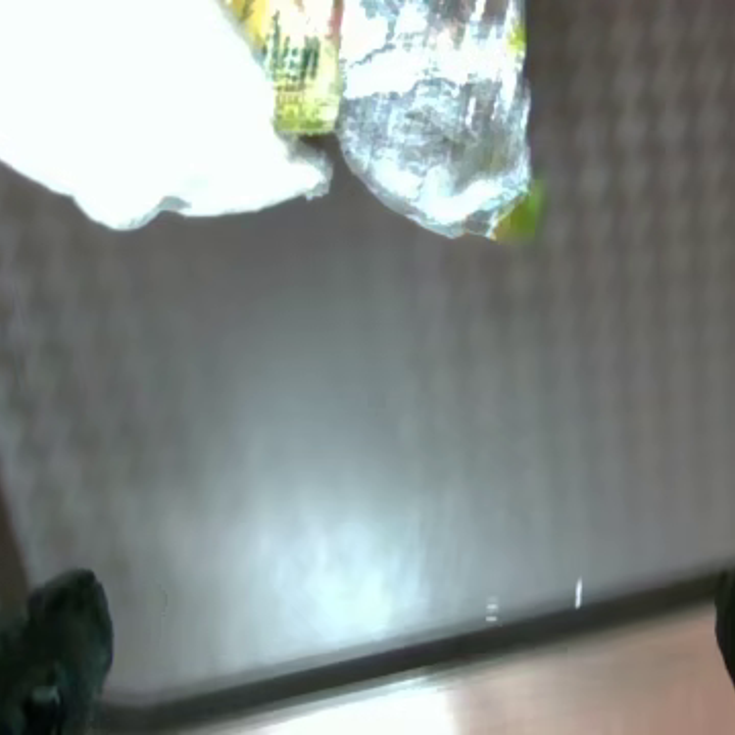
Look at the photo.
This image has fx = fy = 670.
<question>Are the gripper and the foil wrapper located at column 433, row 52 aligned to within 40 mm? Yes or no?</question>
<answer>no</answer>
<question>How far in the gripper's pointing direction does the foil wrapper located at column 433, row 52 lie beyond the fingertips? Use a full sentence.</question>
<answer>The forward offset of the foil wrapper located at column 433, row 52 from the gripper's fingertips along the approach axis is 181 mm.</answer>
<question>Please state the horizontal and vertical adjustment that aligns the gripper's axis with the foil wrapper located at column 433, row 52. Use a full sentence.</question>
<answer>It's 9 mm to the right and 70 mm up in the gripper's frame.</answer>
